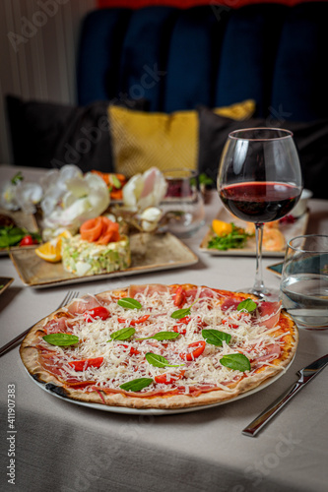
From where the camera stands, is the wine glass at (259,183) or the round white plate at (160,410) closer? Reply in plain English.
Looks like the round white plate.
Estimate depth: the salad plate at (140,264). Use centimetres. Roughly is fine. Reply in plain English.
I'd estimate 125 cm.
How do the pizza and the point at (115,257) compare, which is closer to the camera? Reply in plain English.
The pizza.
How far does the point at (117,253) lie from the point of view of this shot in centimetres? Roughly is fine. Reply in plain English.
The point at (117,253) sits about 120 cm away.
